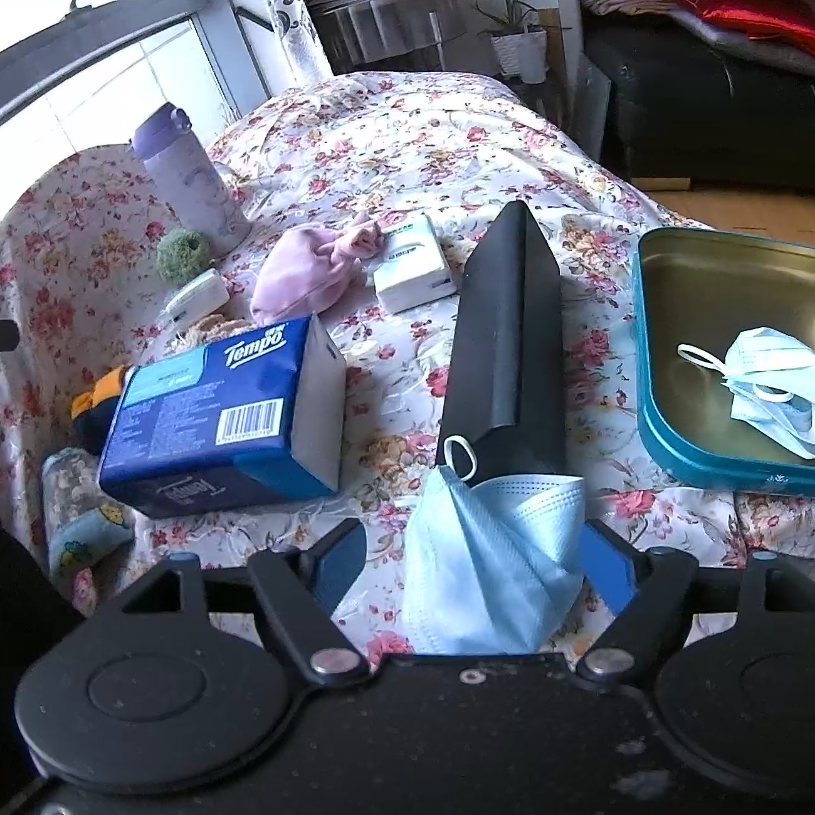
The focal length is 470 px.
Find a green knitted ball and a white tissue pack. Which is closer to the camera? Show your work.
Green knitted ball: at (182, 250), depth ≈ 38.0 cm
White tissue pack: at (409, 270), depth ≈ 29.9 cm
Compare the depths: 29.9 < 38.0
Closer to the camera: white tissue pack
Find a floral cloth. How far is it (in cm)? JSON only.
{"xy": [388, 145], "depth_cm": 48.3}
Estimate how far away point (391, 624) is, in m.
0.205
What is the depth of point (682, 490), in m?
0.211
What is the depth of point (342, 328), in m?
0.320
